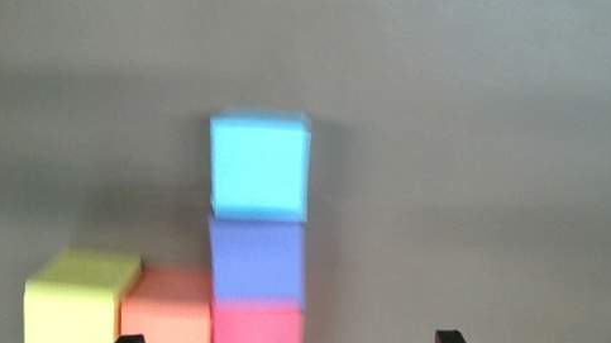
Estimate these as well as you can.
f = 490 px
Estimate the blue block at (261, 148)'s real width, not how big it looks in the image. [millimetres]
around 61 millimetres

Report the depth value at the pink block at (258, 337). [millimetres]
around 341 millimetres

